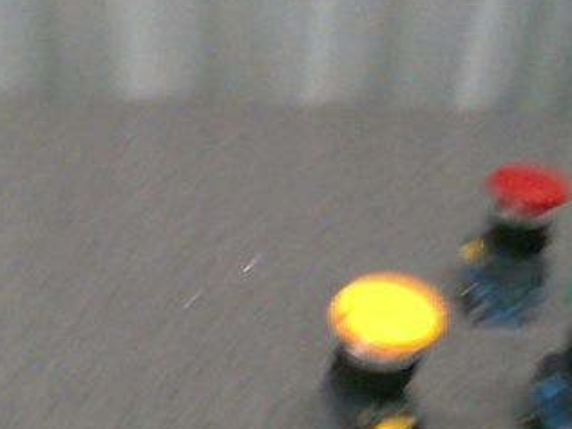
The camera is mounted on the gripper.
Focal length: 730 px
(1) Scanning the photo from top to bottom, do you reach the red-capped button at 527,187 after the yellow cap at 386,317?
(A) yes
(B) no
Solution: (B)
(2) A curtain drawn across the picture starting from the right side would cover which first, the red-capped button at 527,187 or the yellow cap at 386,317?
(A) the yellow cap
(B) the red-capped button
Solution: (B)
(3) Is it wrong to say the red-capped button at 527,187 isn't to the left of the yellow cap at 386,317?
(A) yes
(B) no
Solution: (B)
